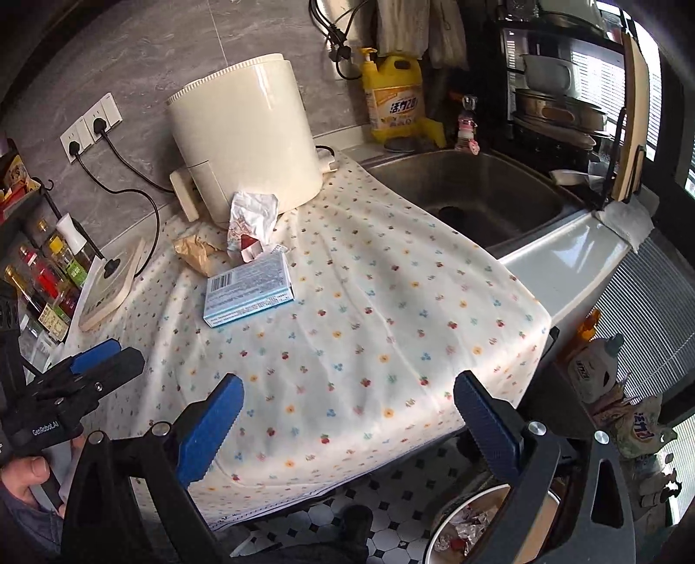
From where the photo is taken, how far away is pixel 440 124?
458 mm

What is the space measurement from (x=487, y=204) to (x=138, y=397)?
701 millimetres

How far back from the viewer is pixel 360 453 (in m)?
0.19

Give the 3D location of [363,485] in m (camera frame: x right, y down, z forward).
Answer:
(0.065, 0.738, 0.859)

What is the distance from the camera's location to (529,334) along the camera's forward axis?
0.656 feet

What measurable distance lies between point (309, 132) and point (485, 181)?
37.8cm

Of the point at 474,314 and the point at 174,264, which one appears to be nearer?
the point at 474,314

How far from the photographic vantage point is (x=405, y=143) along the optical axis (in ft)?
1.67

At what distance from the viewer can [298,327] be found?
0.26 meters

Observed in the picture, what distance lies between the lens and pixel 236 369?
0.777 feet

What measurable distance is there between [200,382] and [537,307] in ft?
1.12

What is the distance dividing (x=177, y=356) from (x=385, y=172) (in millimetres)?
483

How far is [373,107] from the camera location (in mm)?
477

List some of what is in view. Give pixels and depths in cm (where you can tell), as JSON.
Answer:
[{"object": "brown crumpled paper", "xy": [195, 254], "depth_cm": 32.5}, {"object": "white bin", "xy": [460, 524]}, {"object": "white crumpled wrapper", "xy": [252, 214], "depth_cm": 34.1}, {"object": "sink", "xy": [478, 191], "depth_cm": 50.7}, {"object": "blue box", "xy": [248, 289], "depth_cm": 27.2}, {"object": "small red carton", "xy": [249, 250], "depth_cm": 28.8}]

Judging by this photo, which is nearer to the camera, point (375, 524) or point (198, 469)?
point (198, 469)

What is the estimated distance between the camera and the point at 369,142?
22.43 inches

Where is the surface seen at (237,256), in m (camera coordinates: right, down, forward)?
(-0.146, -0.055, 0.332)

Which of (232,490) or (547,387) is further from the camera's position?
(547,387)
